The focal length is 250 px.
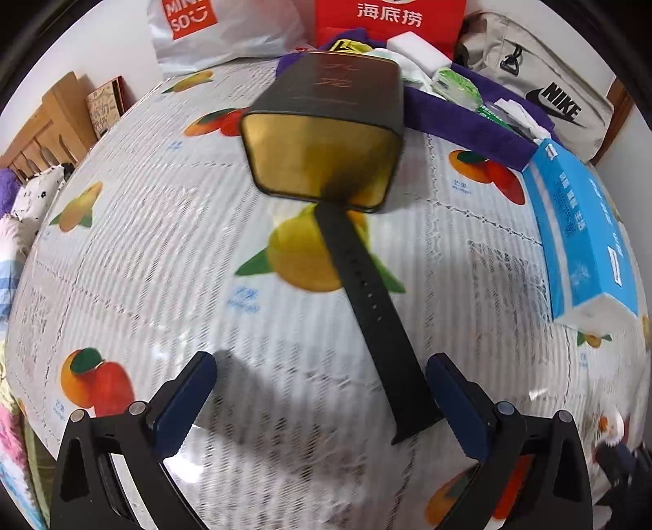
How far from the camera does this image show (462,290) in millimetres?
127

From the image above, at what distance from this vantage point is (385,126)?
8.9cm

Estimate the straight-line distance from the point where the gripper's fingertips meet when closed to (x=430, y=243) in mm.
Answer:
88

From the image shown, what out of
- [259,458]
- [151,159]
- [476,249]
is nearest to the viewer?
[259,458]

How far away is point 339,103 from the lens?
94mm

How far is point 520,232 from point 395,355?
0.146m

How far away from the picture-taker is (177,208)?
14.6cm

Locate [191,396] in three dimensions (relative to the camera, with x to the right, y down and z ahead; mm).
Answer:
(-50, 44, 81)

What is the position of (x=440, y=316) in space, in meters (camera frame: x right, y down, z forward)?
(0.063, 0.017, 0.121)

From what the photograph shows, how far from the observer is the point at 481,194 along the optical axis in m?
0.159

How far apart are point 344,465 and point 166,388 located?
0.083m

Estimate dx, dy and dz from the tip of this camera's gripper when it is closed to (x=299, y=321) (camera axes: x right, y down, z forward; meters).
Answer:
(-0.011, -0.017, -0.012)

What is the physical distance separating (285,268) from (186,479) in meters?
0.128

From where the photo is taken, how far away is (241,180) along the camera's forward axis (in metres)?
0.155

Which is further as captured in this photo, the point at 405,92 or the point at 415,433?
the point at 405,92

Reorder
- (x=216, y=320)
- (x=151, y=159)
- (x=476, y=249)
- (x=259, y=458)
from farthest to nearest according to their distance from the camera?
(x=151, y=159), (x=476, y=249), (x=216, y=320), (x=259, y=458)

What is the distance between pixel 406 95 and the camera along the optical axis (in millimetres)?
157

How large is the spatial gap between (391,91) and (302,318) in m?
0.133

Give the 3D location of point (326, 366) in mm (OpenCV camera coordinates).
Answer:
(2, 38, 111)

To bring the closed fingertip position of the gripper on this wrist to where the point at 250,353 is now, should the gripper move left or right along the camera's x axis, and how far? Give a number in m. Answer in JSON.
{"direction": "left", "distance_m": 0.034}

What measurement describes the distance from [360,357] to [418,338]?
3.2cm

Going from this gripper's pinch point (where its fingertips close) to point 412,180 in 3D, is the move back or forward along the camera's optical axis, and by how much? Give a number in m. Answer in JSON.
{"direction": "forward", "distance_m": 0.027}

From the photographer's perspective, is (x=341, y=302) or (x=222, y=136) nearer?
(x=341, y=302)

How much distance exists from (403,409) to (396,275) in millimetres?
69

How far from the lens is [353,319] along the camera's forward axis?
12.0 cm

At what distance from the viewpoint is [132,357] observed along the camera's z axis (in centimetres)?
10.7

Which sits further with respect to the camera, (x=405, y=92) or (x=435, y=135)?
(x=435, y=135)
